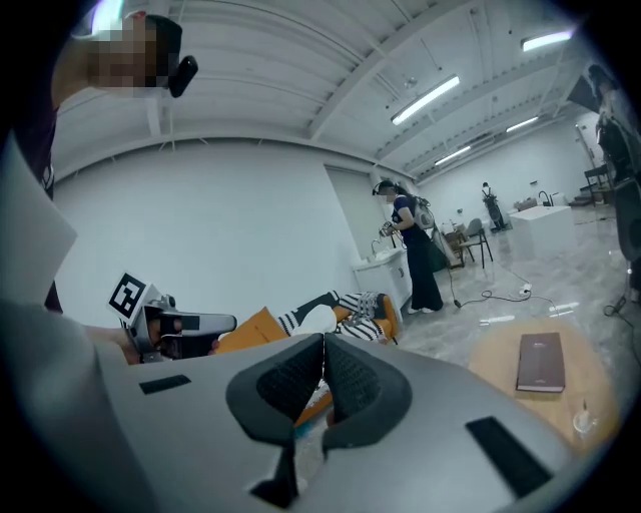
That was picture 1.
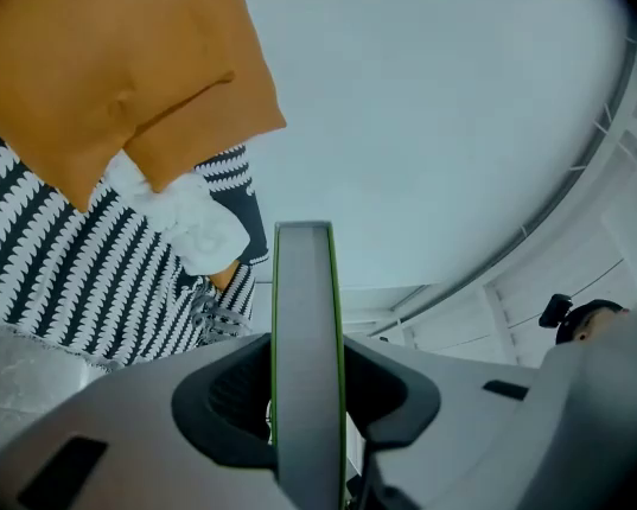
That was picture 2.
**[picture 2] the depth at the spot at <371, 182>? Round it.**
71 cm

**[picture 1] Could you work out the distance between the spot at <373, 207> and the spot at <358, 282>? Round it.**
187 cm

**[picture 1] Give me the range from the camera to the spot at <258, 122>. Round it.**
144 cm

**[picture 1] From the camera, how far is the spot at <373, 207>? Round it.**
309 cm

